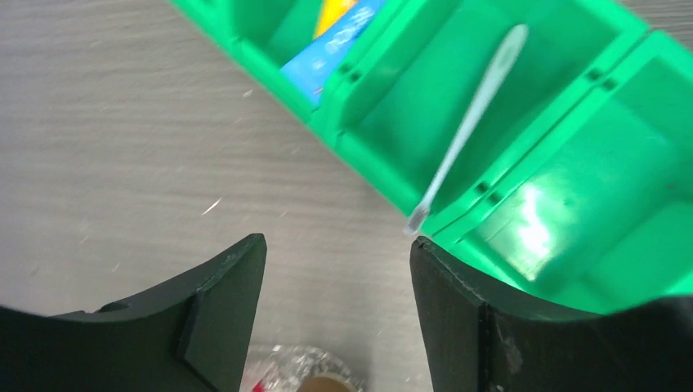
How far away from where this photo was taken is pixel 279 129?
13.54 inches

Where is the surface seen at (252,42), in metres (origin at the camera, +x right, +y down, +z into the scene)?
(-0.077, -0.137, 0.305)

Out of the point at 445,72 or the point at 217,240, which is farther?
the point at 217,240

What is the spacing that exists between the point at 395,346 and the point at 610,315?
0.32 meters

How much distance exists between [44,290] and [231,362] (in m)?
0.51

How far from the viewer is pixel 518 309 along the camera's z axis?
2.83 inches

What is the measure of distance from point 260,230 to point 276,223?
0.02 m

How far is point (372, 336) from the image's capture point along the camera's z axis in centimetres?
33.9

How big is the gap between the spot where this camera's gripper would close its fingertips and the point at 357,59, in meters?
0.14

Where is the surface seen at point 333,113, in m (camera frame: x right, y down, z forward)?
(-0.006, -0.064, 0.262)

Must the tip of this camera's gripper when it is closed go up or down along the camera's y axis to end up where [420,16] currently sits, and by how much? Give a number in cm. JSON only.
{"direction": "up", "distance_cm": 14.0}

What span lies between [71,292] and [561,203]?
0.56m

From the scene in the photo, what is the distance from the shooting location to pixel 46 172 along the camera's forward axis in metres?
0.44

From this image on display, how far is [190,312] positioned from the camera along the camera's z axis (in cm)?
7.8

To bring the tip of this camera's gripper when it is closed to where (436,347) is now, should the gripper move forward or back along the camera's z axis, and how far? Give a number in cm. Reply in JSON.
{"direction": "back", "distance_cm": 4.0}

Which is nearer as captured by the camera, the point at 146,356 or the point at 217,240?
the point at 146,356

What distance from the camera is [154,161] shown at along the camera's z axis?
39.0cm

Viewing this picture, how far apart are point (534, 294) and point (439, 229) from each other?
0.333ft

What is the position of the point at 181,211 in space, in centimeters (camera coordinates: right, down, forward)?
(-17.6, 1.2, 38.6)

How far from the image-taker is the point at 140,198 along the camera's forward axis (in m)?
0.40

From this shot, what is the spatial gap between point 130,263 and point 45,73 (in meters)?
0.25

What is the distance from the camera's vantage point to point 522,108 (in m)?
0.28

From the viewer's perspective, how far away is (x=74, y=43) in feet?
1.33

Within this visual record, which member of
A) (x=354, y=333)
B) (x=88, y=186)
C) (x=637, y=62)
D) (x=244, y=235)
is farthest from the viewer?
(x=88, y=186)

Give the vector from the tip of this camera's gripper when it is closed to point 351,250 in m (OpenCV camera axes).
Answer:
(0.012, 0.029, 0.186)

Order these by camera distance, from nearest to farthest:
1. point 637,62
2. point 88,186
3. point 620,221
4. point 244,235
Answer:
point 637,62, point 620,221, point 244,235, point 88,186

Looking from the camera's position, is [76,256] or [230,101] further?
[76,256]
